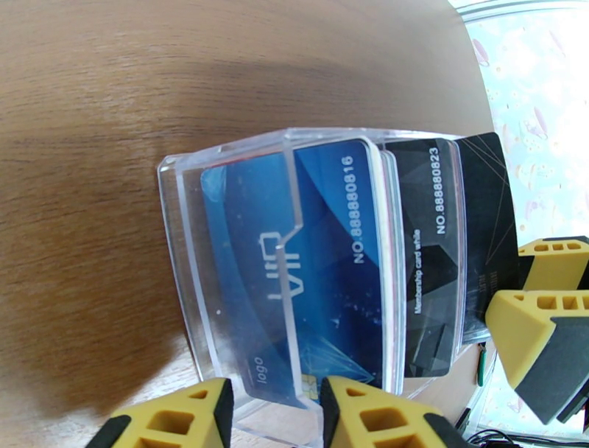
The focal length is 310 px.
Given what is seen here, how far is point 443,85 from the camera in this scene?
251mm

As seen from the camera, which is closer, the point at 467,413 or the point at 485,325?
the point at 485,325

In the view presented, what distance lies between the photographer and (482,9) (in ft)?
1.17

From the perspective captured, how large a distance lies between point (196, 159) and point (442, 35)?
35.3 cm

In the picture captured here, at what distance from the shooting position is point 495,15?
0.35m

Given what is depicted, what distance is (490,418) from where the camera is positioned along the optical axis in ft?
1.74

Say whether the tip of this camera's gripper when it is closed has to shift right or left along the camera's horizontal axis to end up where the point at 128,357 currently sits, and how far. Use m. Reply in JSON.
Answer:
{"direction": "left", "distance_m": 0.053}

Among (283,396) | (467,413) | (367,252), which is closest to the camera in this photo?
(367,252)

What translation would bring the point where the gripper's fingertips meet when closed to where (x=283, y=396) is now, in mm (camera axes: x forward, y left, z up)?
(5, 2, -8)

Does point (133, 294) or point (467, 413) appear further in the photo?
point (467, 413)

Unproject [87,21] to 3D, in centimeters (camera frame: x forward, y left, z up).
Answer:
(7.0, 6.7, 7.2)

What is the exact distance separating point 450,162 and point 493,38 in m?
0.58

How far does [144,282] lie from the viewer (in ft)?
0.30

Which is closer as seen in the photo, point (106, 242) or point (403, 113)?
point (106, 242)

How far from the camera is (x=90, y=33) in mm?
71

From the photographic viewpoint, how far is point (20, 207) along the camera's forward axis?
6.5 cm

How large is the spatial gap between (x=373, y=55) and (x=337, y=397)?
0.624ft

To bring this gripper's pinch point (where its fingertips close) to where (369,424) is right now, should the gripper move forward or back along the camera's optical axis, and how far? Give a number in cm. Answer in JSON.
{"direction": "back", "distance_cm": 2.1}

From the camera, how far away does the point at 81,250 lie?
0.258 feet

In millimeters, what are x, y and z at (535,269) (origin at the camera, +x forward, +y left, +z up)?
(120, -135, -20)

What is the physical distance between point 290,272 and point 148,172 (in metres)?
0.05

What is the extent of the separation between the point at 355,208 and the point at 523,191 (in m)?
0.58

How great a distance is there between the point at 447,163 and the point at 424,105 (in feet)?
0.55

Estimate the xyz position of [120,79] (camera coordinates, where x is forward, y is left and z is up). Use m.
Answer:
(0.082, 0.053, 0.050)

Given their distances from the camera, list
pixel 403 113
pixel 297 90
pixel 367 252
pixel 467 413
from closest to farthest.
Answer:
pixel 367 252 < pixel 297 90 < pixel 403 113 < pixel 467 413

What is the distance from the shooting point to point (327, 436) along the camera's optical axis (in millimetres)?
78

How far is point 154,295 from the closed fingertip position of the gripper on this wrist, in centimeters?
5.2
